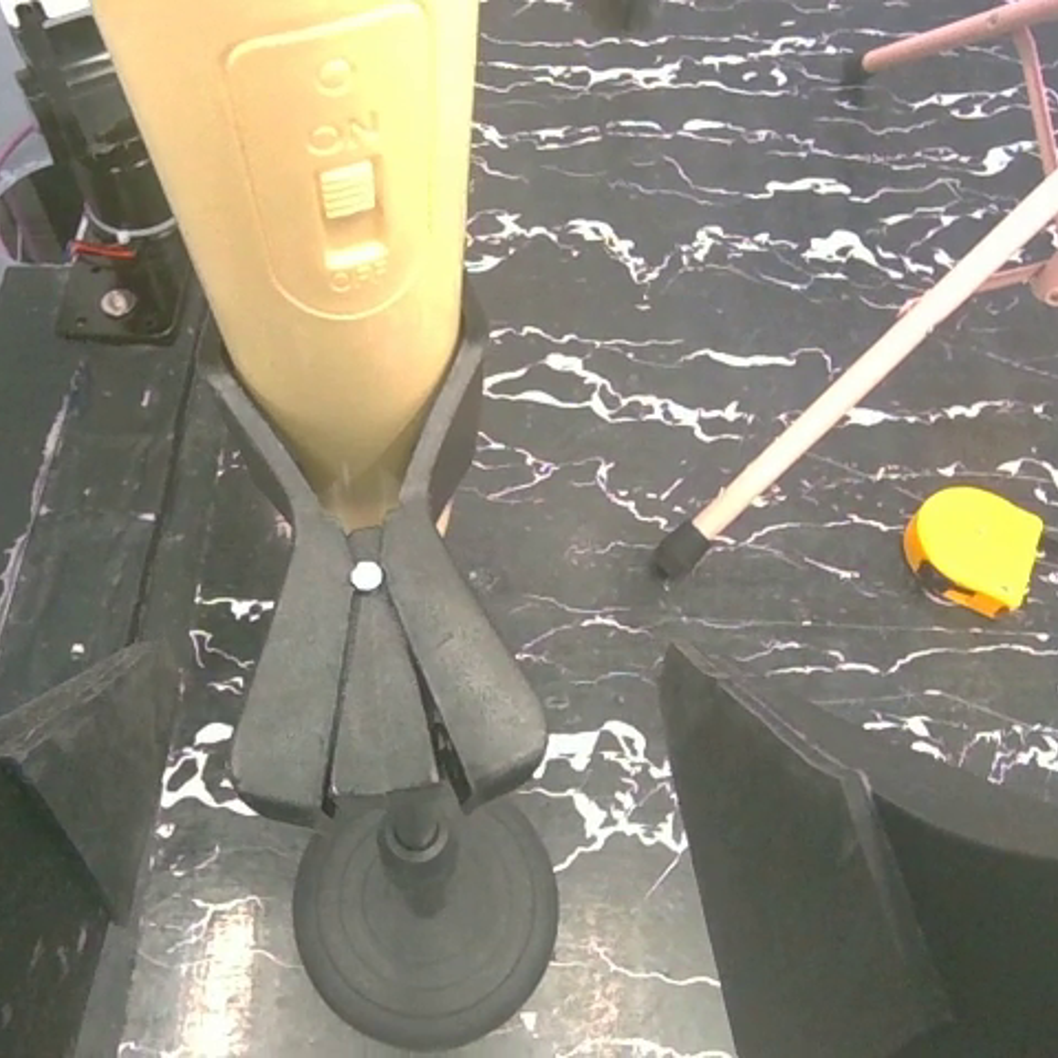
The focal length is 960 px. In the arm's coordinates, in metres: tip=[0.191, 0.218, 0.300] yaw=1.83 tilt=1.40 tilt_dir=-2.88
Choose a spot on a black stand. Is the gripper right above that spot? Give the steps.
Black stand: at (391, 721)
Spot straight below the gripper: (417, 661)
Error right in the image ≈ -0.003 m
Error up in the image ≈ -0.019 m
Image right, in the arm's axes = (cos(yaw), sin(yaw)) = (cos(1.83), sin(1.83)) = (-0.256, 0.967)
Image up, in the arm's axes = (-sin(yaw), cos(yaw)) = (-0.967, -0.256)
Move = error right · image right + error up · image up = -0.003 · (-0.256, 0.967) + (-0.019) · (-0.967, -0.256) = (0.019, 0.002) m
Target = tip + move = (0.191, 0.218) + (0.019, 0.002) = (0.210, 0.220) m
Length of the move = √(0.019² + 0.002²) = 0.019 m
Lined up (within 0.02 m)? 0.019 < 0.02, so yes
